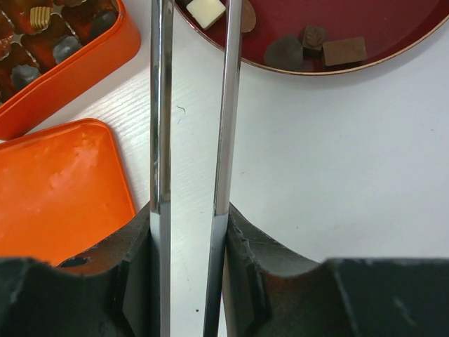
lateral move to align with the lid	left 0.16 m
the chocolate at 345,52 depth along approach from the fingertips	0.17 m
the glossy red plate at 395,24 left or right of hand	right
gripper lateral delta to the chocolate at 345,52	right 0.14 m
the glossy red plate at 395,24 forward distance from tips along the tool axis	0.20 m
